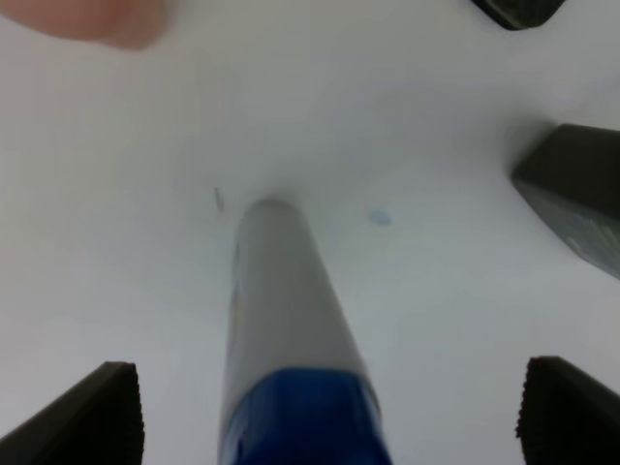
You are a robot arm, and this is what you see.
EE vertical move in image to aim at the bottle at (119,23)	Up.
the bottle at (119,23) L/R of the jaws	Left.
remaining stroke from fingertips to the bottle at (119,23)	0.143 m.
